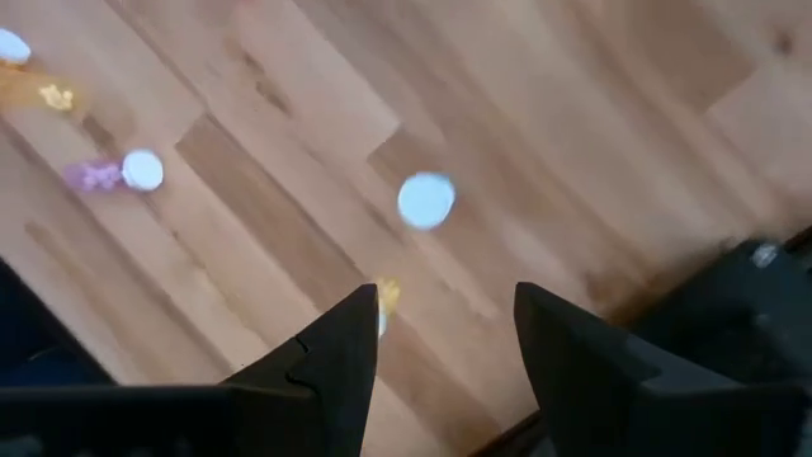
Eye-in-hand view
The lateral shift required before the jaws line up with the white-capped bottle at <425, 201> is 0.4cm left.
The white-capped bottle at <425, 201> sits 26.8cm from the camera.
